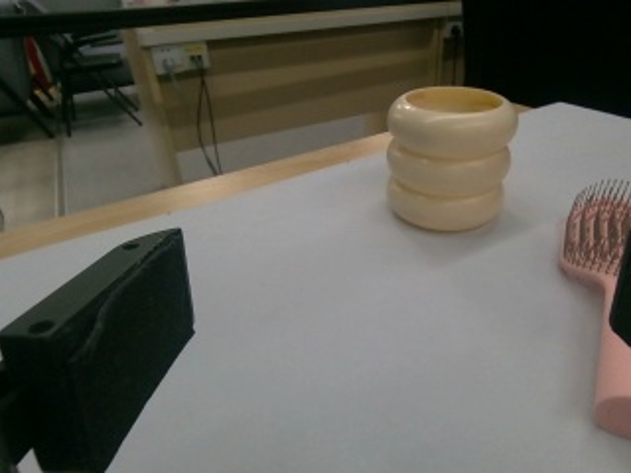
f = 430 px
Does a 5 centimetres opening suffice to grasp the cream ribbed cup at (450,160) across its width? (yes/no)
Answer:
No
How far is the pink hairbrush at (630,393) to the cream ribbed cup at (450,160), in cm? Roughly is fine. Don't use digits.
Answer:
Nineteen centimetres
